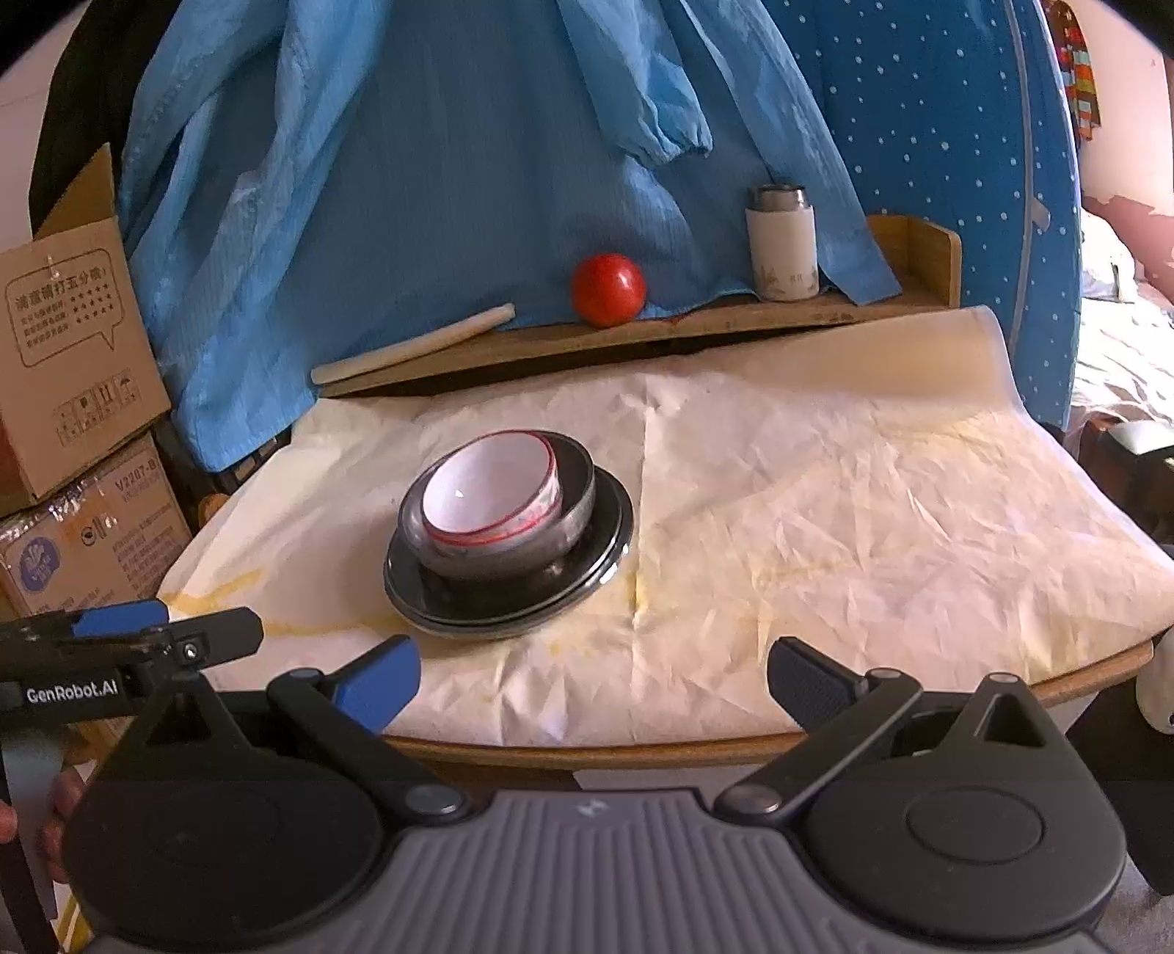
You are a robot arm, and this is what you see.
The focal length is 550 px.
In the camera image, the red tomato at (610, 288) is present on which side of the pale rod at (412, 346): right or left?
right
Loading items starting from the right side of the image, is the pale rod at (412, 346) loaded after or before the red tomato at (610, 288)?
after
